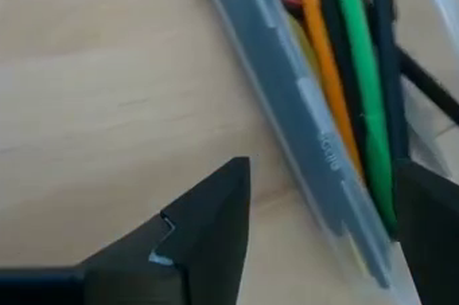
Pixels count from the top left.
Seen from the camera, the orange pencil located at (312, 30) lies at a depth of 8 inches.
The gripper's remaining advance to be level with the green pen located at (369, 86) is 4 inches.
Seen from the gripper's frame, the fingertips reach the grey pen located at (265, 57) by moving 1 inch left, 0 inches up and 4 inches forward.
